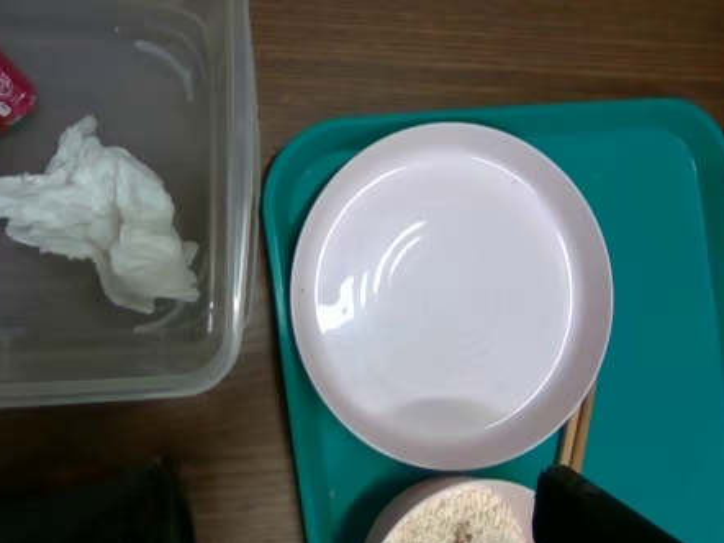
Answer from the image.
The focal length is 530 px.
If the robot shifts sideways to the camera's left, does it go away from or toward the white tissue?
toward

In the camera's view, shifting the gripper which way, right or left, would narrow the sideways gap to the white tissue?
left

